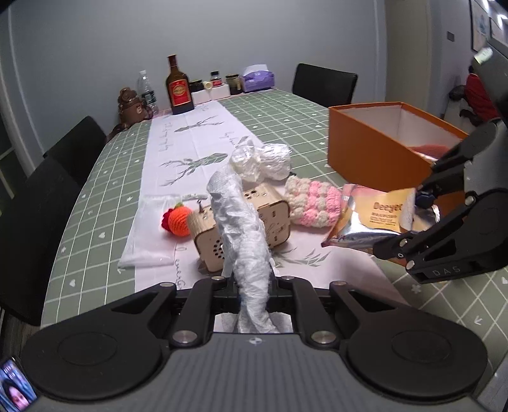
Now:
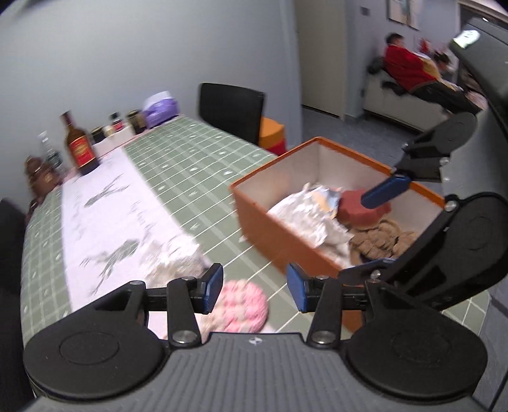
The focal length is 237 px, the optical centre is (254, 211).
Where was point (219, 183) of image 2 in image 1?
[310, 130]
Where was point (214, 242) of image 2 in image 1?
[302, 163]
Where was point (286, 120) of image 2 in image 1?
hidden
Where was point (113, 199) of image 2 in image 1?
[205, 128]
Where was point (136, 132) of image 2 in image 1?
[231, 93]
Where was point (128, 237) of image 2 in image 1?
[216, 151]
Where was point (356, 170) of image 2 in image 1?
[430, 133]
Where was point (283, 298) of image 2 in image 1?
hidden
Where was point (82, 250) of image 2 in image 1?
[165, 157]
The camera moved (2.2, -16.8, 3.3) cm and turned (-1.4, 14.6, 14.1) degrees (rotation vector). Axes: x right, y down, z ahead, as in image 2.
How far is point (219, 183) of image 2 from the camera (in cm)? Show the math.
Match in image 1: (310, 130)
Lens distortion: too large to triangulate
Depth ≈ 55.0 cm
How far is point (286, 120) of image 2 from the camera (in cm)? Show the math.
Match in image 1: hidden, so can't triangulate
Depth ≈ 154.0 cm
